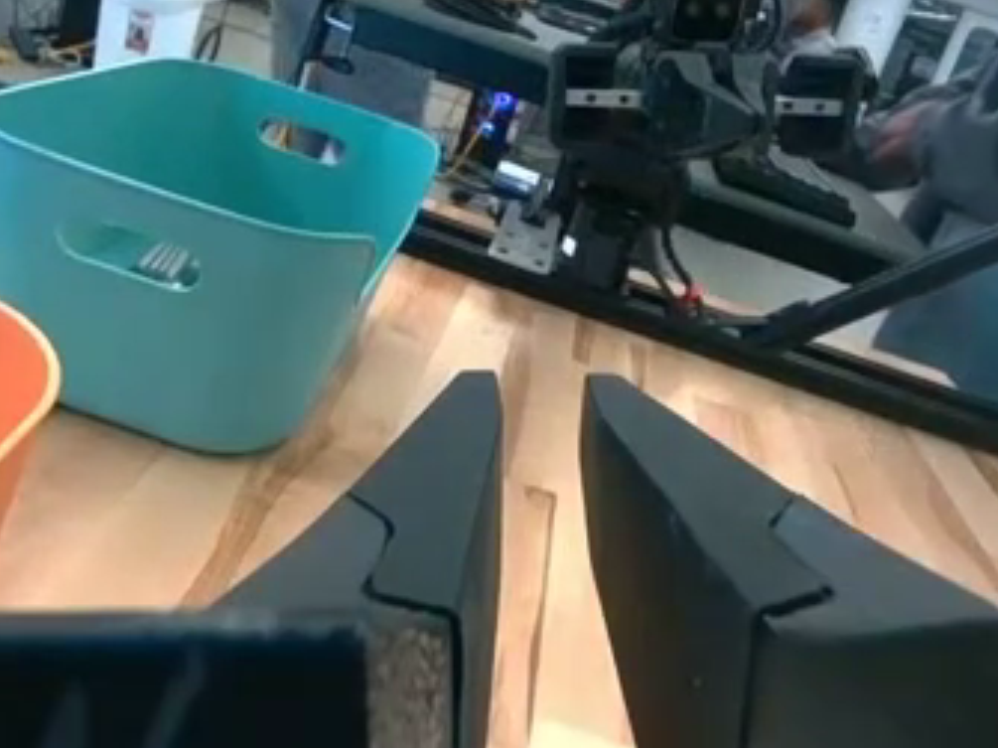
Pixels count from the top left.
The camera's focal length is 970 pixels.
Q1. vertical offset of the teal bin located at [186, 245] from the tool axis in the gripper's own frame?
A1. It's 7.3 cm down.

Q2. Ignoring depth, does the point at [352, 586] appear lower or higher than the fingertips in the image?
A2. In the image, the point at [352, 586] appears lower than the fingertips.

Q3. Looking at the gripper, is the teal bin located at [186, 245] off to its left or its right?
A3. Left, as far as I can tell.

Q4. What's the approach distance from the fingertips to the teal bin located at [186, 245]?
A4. The teal bin located at [186, 245]: 25.8 cm.

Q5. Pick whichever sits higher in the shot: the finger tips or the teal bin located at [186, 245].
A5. The teal bin located at [186, 245] is higher in the shot.

